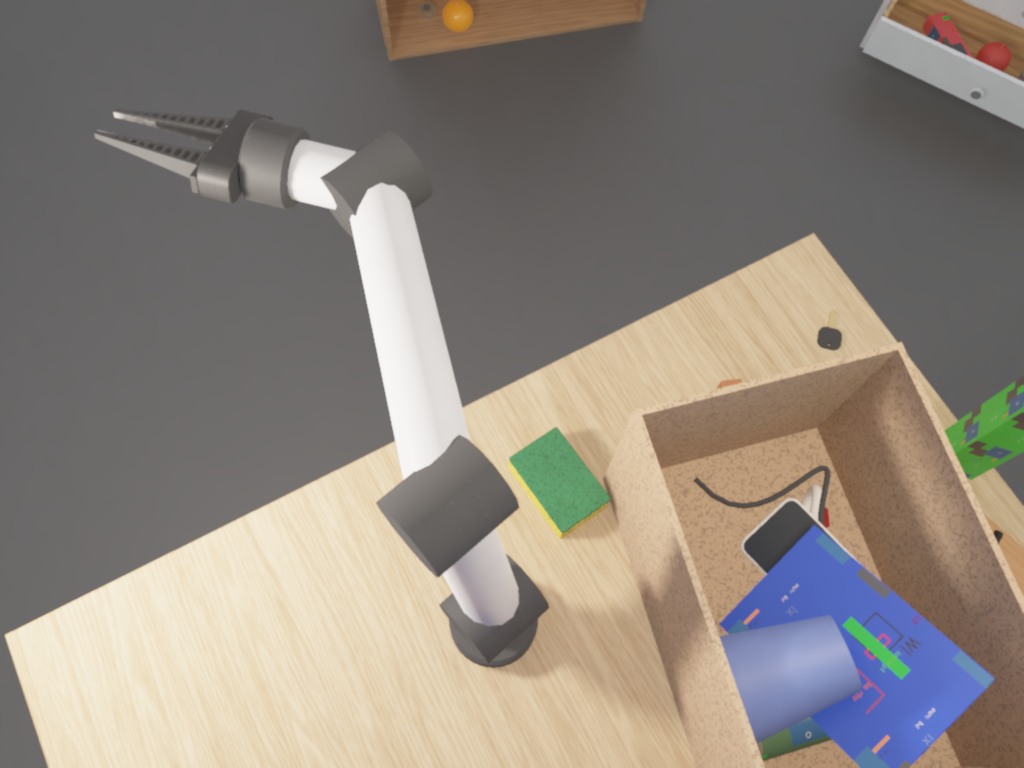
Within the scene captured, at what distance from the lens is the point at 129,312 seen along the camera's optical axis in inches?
78.90

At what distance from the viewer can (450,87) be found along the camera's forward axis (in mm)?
2262

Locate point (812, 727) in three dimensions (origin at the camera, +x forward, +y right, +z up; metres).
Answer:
(0.847, 0.285, -0.326)

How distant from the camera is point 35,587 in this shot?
1.773 m

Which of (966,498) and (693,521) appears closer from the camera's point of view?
(966,498)

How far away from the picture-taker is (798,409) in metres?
0.917

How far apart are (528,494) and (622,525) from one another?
0.107 metres

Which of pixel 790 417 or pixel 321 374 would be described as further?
pixel 321 374

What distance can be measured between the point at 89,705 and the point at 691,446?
0.662 meters

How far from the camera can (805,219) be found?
214.2cm

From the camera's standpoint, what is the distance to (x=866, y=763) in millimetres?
739

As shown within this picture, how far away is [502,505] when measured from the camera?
0.613m

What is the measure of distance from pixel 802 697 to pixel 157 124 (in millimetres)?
742

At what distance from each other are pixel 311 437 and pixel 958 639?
53.95 inches

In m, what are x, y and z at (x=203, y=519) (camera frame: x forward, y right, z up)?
(1.833, -0.634, -0.278)

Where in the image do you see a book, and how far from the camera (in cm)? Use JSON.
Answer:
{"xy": [881, 647], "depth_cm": 76.8}

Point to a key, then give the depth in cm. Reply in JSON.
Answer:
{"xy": [829, 335], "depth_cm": 106.0}

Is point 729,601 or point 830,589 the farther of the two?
point 729,601

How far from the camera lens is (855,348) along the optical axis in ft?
3.473
